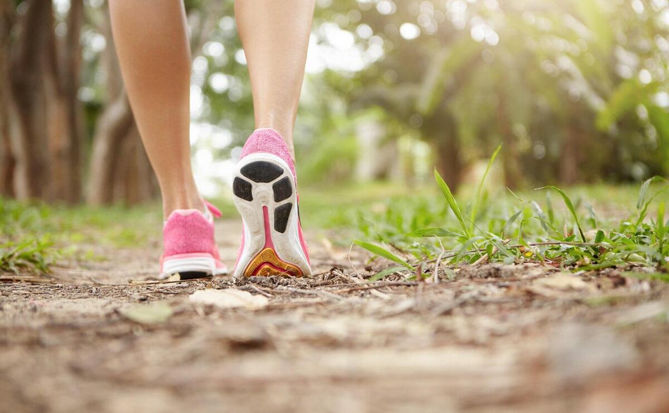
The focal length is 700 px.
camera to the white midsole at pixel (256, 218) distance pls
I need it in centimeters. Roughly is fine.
88 cm

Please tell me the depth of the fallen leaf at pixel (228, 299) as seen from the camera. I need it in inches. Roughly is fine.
28 in

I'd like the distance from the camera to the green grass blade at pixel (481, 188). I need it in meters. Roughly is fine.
0.96 m

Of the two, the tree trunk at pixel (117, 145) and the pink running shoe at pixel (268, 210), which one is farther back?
the tree trunk

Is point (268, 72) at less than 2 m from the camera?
yep

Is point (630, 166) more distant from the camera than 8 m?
nope

